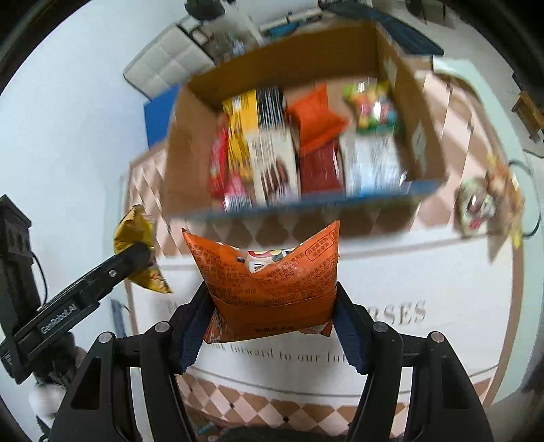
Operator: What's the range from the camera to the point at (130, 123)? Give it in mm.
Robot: 723 mm or so.
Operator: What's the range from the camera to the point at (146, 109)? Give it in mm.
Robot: 788 mm or so.
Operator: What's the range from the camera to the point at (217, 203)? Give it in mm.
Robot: 353 mm or so.
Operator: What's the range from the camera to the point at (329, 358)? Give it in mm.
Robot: 253 mm or so.
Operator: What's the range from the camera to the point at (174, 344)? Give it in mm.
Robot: 65 mm or so.
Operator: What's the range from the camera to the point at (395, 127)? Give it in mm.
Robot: 216 mm or so.
